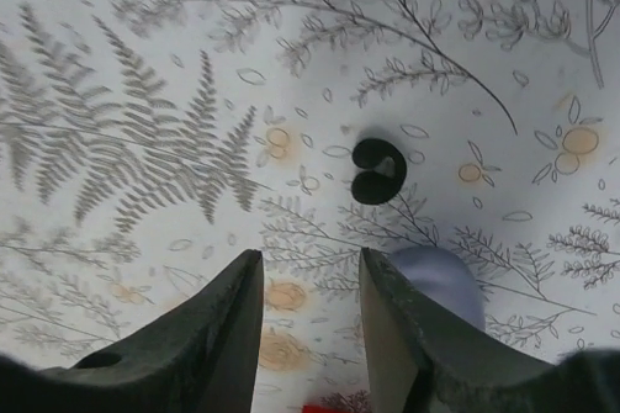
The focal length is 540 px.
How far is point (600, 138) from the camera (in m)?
0.200
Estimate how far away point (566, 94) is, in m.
0.194
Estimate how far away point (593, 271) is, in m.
0.230
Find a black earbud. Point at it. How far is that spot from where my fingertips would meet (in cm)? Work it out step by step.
Where the fingertips would meet: at (310, 259), depth ≈ 14.9 cm
Black earbud: at (379, 157), depth ≈ 20.9 cm
Ahead = object depth - fingertip depth = 20.9 - 14.9 = 6.0 cm
Right of the fingertips ≈ 2.7 cm
Down from the fingertips ≈ -3.2 cm
Distance = sqrt(ahead^2 + right^2 + down^2) = sqrt(6.0^2 + 2.7^2 + (-3.2)^2) = 7.3 cm
